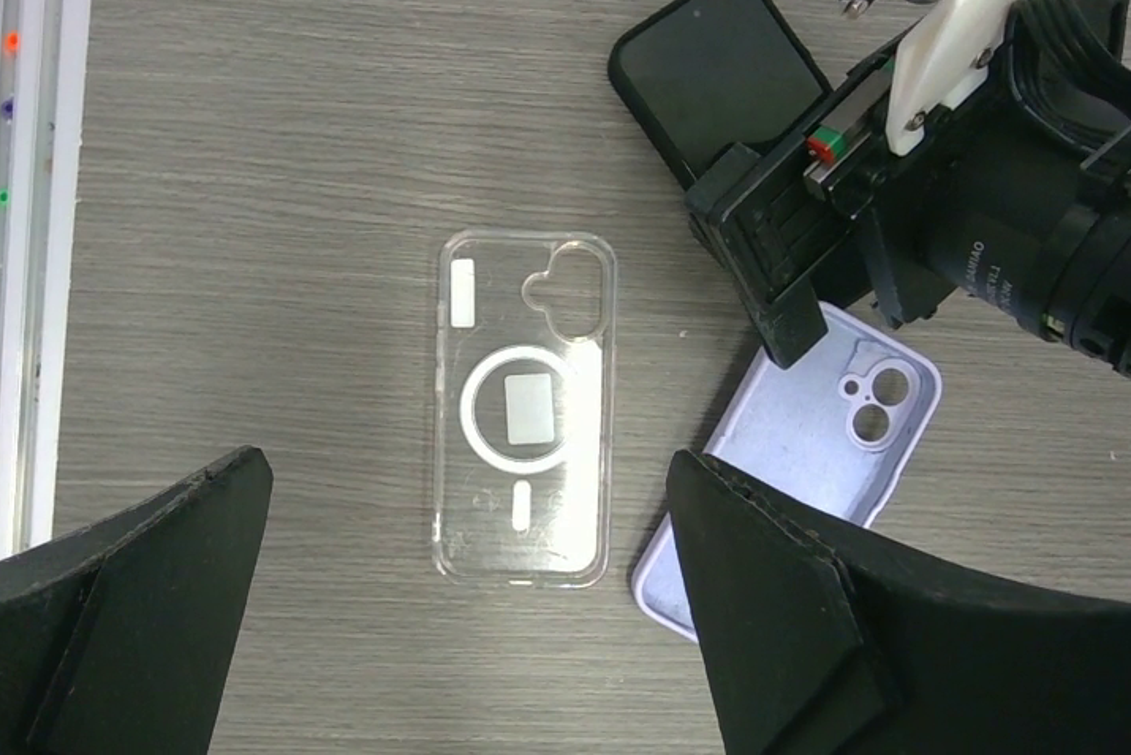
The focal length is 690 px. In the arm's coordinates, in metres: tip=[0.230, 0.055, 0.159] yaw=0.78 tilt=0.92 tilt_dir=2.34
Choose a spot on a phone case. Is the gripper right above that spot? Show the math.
Phone case: at (527, 280)
Where the gripper would land: (477, 434)
Gap right in the image ≈ 0.021 m
Gap up in the image ≈ 0.067 m
Image right, in the arm's axes = (cos(yaw), sin(yaw)) = (cos(0.78), sin(0.78)) = (0.711, 0.703)
Image up, in the arm's axes = (-sin(yaw), cos(yaw)) = (-0.703, 0.711)
Move = gap right · image right + gap up · image up = 0.021 · (0.711, 0.703) + 0.067 · (-0.703, 0.711) = (-0.032, 0.062) m
Target = tip + move = (0.230, 0.055) + (-0.032, 0.062) = (0.198, 0.117) m
Distance to move = √((-0.032)² + 0.062²) = 0.070 m
Lined up (within 0.02 m)? 0.070 ≥ 0.02, so no
